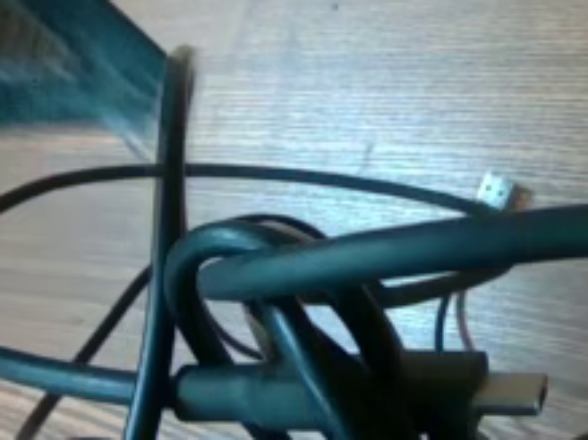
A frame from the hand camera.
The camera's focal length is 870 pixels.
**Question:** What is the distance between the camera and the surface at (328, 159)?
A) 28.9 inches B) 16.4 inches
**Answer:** B

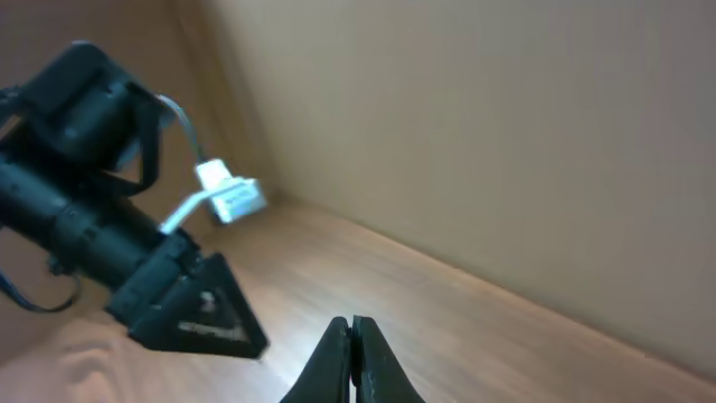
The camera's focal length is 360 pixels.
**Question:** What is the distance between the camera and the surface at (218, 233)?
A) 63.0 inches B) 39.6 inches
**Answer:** B

